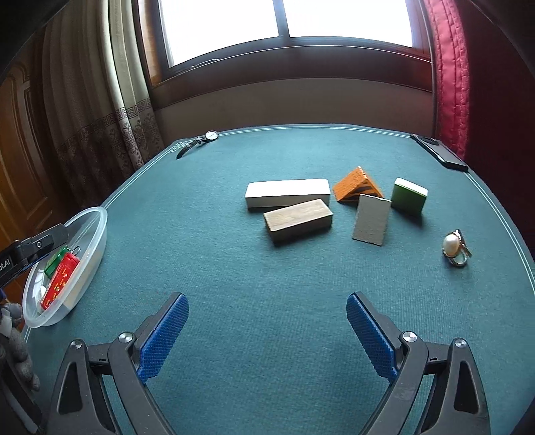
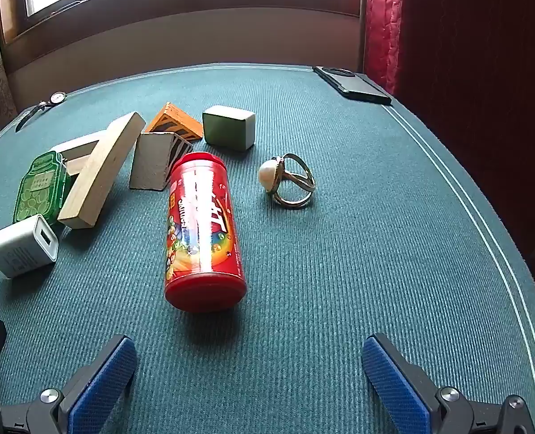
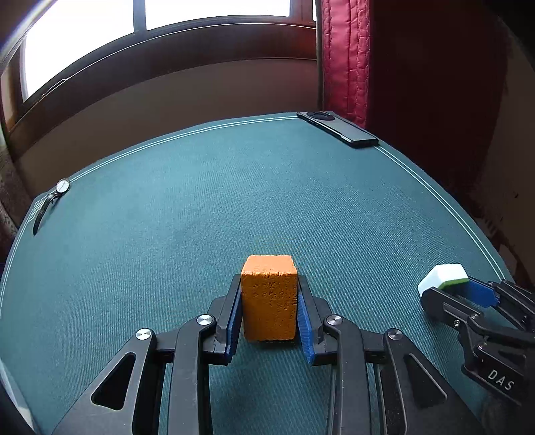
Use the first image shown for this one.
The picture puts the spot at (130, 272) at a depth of 186 millimetres.
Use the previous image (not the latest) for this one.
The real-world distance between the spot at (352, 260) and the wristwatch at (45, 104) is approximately 574 millimetres.
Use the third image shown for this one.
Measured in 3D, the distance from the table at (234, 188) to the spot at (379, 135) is 370 millimetres.
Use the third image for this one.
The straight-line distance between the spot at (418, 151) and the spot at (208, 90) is 585 millimetres.
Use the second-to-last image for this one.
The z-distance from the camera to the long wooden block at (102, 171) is 150 millimetres.
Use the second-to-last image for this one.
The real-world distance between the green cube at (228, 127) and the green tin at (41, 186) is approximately 149 millimetres.
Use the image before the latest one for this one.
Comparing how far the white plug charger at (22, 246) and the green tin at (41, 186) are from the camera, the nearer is the white plug charger.
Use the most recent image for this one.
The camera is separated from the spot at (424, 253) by 155 millimetres.
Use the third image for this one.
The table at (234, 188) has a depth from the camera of 213 millimetres.
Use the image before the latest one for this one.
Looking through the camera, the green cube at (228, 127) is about 208 millimetres away.
